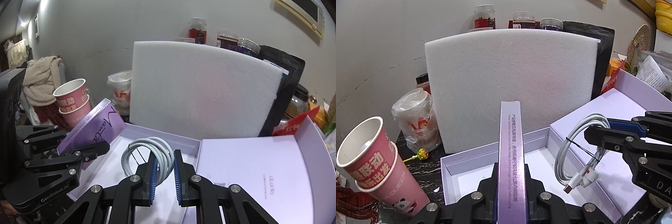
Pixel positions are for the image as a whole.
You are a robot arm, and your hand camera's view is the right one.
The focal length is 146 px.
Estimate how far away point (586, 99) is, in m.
0.291
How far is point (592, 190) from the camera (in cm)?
19.4
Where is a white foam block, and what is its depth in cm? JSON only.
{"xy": [510, 76], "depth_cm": 24.4}
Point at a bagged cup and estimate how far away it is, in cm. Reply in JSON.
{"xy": [418, 117], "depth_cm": 25.6}
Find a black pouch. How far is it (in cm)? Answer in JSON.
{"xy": [603, 41], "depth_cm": 22.1}
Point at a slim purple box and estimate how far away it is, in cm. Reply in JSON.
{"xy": [511, 140], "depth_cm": 8.9}
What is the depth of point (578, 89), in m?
0.274
